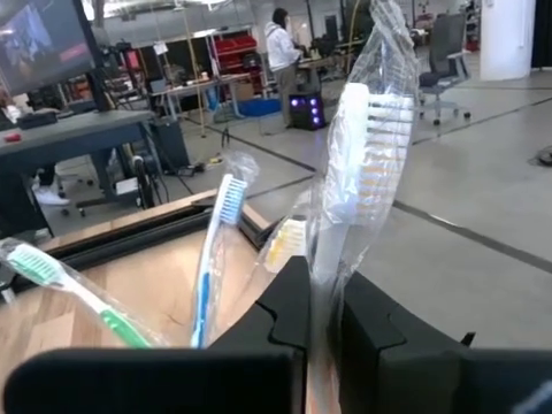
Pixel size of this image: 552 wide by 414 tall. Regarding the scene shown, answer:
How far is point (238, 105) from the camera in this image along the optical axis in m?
5.815

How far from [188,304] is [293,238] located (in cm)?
26.9

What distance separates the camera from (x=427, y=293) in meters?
1.638

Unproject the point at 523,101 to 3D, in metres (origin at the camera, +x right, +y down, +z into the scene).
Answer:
(2.872, -1.219, 4.248)

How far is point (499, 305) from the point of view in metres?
1.497

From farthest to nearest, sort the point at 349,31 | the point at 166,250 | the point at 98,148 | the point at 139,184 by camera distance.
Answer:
the point at 349,31 → the point at 139,184 → the point at 98,148 → the point at 166,250

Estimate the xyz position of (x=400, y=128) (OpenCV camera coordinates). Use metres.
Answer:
(0.026, -0.016, 0.077)

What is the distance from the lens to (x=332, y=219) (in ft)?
0.270

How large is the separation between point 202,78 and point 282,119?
1.282 m

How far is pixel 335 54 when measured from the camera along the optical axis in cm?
489.1

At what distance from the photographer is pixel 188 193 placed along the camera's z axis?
337.6 cm

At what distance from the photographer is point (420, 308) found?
1563 mm

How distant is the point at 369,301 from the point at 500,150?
140.07 inches

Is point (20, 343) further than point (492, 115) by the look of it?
No

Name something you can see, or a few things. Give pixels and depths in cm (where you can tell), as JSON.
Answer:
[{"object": "blue toothbrush", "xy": [229, 205], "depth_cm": 24.2}, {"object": "clear-wrapped toothbrush", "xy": [355, 138]}]

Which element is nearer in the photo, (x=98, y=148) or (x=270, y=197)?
(x=98, y=148)

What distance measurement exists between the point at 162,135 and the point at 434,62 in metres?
3.001

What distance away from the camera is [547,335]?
132.1 centimetres
